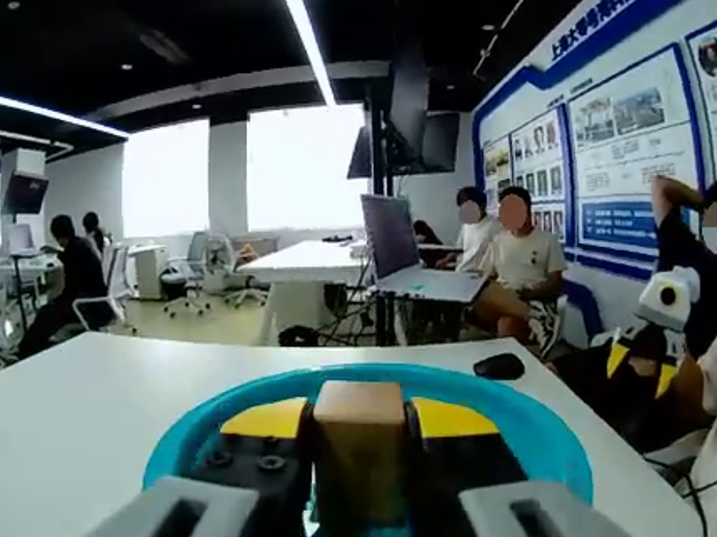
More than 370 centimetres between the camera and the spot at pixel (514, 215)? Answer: Nope
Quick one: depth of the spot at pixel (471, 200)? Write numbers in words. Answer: Two hundred twenty-nine centimetres
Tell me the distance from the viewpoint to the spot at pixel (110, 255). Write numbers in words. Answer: Two hundred forty-three centimetres
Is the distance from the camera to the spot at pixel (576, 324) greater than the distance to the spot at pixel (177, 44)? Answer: Nope
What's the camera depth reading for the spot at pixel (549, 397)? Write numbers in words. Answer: Forty-nine centimetres
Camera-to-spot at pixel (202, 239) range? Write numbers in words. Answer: Three hundred ninety-four centimetres
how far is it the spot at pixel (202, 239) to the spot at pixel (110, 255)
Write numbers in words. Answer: One hundred fifty-four centimetres
